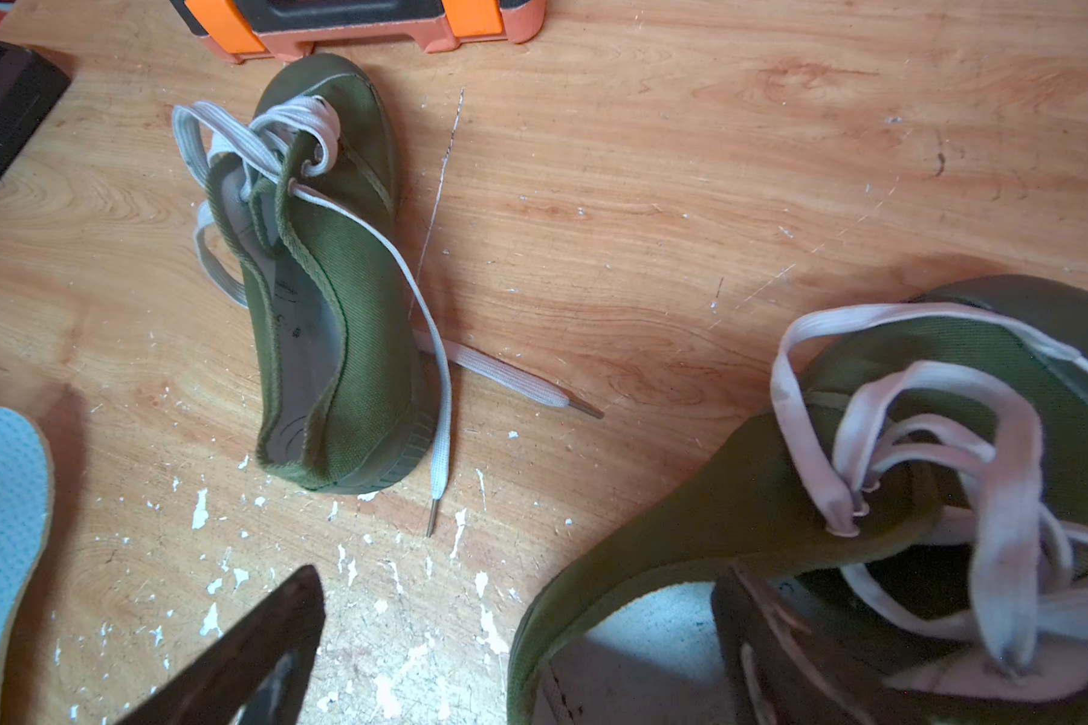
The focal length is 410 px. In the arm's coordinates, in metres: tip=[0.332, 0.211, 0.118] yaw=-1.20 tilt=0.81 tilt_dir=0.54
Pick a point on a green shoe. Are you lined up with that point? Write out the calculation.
Green shoe: at (295, 174)
Spot straight below the gripper: (563, 545)
Error right in the picture ≈ -0.105 m
Error up in the picture ≈ 0.142 m
Picture right, in the arm's axes = (cos(yaw), sin(yaw)) = (cos(-1.20), sin(-1.20)) = (0.362, -0.932)
Picture up, in the arm's axes = (-sin(yaw), cos(yaw)) = (0.932, 0.362)
Move = error right × picture right + error up × picture up = -0.105 × (0.362, -0.932) + 0.142 × (0.932, 0.362) = (0.094, 0.149) m
New position = tip + move = (0.332, 0.211) + (0.094, 0.149) = (0.426, 0.360) m
Length of the move = √(0.094² + 0.149²) = 0.176 m
Lined up (within 0.02 m)? 0.176 ≥ 0.02, so no
